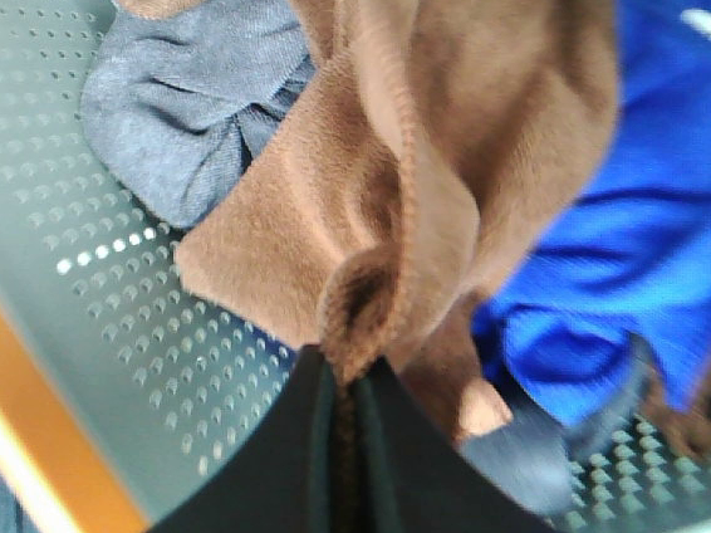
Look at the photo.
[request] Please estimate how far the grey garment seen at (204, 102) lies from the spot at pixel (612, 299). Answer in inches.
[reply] About 7.8 inches.
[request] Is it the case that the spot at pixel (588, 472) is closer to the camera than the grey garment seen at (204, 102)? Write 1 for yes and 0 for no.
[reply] 0
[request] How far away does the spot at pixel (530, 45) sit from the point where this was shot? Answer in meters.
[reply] It's roughly 0.220 meters from the lens.
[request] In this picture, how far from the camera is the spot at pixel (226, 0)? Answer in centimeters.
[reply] The spot at pixel (226, 0) sits about 28.8 centimeters away.
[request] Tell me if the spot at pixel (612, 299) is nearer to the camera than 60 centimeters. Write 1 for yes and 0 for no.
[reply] 1
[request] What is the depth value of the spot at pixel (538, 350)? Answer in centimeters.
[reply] I'd say 25.9 centimeters.
